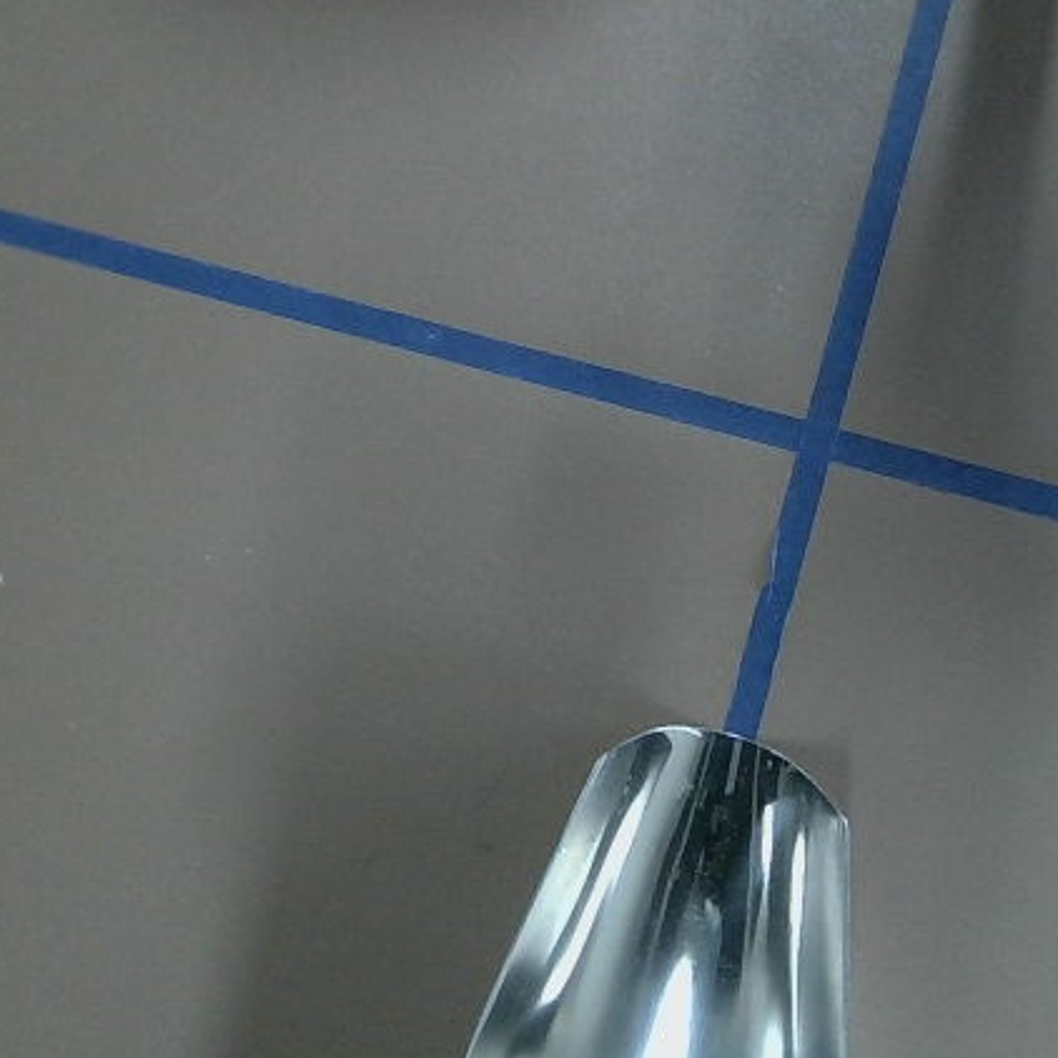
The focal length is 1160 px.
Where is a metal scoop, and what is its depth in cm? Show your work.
Location: (670, 994)
Edges: (520, 935), (846, 935)
Size in pixels = 846 − 520 = 326 px
Real size ≈ 8.8 cm
Depth = focal length × real size / size in pixels = 1160 × 8.8 / 326 = 31.3 cm
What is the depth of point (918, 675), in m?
0.33
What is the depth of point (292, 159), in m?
0.35
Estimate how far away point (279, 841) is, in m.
0.33
